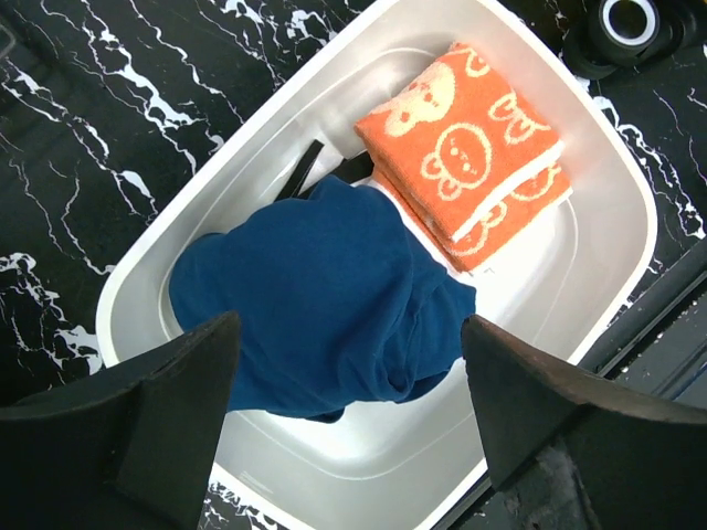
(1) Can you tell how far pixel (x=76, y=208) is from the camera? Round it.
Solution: Around 32 centimetres.
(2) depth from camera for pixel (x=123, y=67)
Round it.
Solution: 32 centimetres.
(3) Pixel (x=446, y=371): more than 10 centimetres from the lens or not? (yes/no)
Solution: yes
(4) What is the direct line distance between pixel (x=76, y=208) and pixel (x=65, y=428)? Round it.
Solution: The distance is about 32 centimetres.
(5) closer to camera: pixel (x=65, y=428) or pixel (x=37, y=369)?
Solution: The nearer one is pixel (x=65, y=428).
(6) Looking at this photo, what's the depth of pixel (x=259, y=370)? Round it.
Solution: 28 centimetres, roughly.
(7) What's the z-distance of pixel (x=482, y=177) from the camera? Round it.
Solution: I'd estimate 33 centimetres.
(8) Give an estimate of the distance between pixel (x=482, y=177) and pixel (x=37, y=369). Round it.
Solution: They're about 37 centimetres apart.
